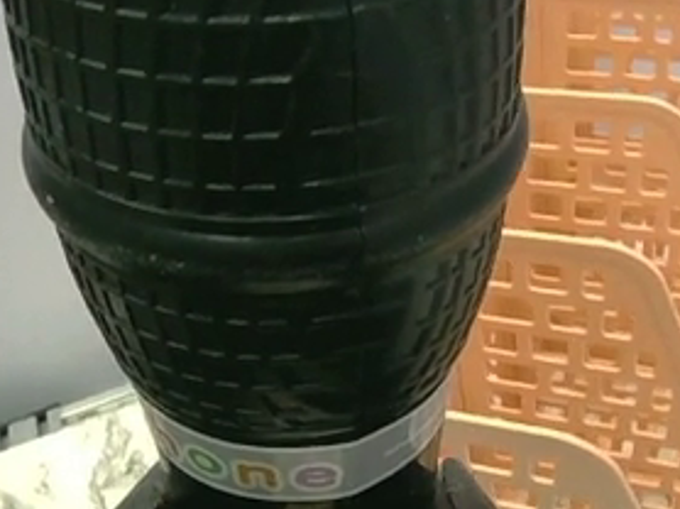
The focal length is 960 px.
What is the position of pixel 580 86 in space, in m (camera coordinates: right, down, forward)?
(0.117, -0.081, 0.474)

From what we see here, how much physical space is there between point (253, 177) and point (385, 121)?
1.1 centimetres

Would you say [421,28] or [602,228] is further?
[602,228]

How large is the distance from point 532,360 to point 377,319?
1.002ft

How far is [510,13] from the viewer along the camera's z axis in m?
0.08

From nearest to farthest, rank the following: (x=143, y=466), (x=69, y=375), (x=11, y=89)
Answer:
(x=11, y=89), (x=143, y=466), (x=69, y=375)

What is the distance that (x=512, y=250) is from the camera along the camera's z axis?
0.34 metres

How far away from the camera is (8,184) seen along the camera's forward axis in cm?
60.1

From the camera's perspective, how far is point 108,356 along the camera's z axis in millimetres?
714

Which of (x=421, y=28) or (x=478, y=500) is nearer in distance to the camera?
(x=421, y=28)

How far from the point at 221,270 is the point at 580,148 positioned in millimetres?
345

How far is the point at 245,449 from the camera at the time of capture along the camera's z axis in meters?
0.10

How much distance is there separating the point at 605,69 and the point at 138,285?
41.9cm

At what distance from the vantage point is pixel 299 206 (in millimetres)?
76

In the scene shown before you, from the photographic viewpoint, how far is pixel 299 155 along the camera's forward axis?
0.07 meters

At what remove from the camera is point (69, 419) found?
2.276ft

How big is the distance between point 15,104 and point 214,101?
0.53 m

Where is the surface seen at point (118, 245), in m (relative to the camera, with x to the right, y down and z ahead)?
(-0.018, -0.001, 0.080)

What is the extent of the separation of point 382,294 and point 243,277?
13 mm

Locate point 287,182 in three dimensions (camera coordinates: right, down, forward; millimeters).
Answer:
(-4, -5, 75)

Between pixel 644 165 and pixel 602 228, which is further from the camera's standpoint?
pixel 602 228

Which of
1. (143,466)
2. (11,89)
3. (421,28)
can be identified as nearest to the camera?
(421,28)

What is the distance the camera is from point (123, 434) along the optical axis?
657mm
